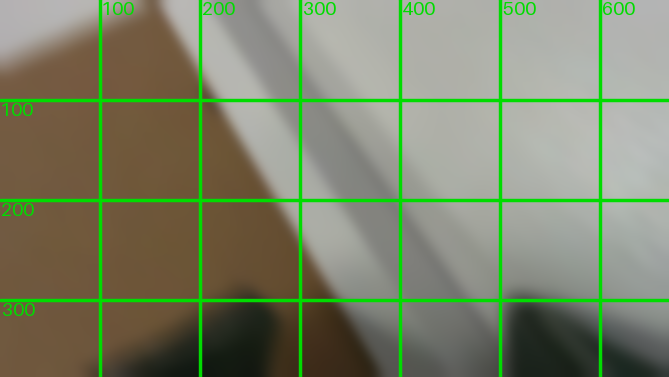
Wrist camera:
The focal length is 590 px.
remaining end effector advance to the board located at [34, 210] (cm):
4.5
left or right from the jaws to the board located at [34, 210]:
left
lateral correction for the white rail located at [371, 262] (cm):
left: 0.4
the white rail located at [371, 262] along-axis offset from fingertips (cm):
1.1
